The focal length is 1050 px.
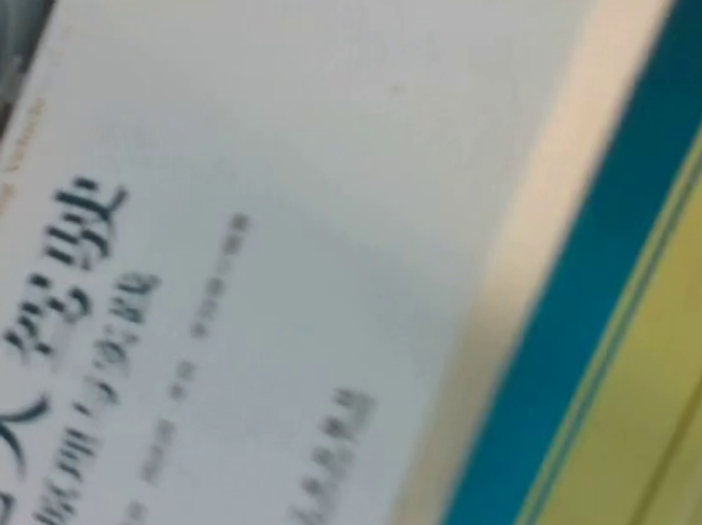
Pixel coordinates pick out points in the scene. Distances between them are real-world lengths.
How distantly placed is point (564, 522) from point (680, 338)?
30 millimetres

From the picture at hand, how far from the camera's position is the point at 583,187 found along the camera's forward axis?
6.04 inches

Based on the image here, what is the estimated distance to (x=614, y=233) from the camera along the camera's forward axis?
0.151 metres

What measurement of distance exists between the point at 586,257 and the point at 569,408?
0.071 feet

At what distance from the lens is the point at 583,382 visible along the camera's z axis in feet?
0.486

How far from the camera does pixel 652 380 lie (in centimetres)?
14.3

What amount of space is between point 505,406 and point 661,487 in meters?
0.025

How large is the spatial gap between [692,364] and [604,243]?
0.070ft

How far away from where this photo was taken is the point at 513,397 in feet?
0.501

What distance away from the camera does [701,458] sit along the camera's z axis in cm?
13.8

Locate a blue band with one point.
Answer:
(583, 356)

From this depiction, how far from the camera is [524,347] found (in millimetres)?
154

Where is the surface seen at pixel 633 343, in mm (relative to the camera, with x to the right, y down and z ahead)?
(39, 11, 146)

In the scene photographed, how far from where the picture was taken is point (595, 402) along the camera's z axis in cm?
14.7

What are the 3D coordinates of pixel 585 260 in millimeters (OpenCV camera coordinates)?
(33, 0, 152)
